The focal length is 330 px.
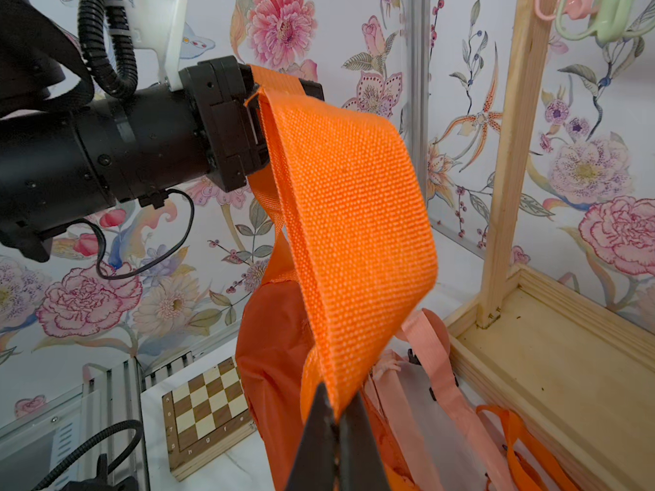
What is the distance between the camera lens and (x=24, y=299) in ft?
1.741

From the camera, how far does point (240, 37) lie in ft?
1.648

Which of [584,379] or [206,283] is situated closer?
[584,379]

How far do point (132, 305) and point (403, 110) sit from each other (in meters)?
0.673

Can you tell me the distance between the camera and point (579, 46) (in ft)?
1.473

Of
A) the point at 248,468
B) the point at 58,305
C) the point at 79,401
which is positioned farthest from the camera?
the point at 79,401

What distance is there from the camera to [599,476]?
37.9 centimetres

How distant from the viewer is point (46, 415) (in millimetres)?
607

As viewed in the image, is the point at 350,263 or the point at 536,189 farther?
the point at 536,189

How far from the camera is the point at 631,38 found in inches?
15.72

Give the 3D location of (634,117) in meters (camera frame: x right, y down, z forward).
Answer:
(0.431, -0.168, 0.435)

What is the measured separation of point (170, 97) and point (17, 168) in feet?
0.250

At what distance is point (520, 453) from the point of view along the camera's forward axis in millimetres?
439

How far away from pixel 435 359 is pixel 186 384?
40.6 cm

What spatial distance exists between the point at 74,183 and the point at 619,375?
2.254 ft

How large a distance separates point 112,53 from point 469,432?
0.514 meters

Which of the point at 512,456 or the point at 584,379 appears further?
the point at 584,379

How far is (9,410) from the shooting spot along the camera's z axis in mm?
597

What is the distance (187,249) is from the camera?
24.76 inches

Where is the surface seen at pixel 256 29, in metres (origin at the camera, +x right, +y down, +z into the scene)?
(-0.115, -0.328, 0.508)

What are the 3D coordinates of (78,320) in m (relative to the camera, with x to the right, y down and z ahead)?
(-0.432, 0.119, 0.588)

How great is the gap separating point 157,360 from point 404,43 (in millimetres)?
788

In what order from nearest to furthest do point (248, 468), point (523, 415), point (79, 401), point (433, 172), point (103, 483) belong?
point (103, 483) → point (523, 415) → point (248, 468) → point (79, 401) → point (433, 172)
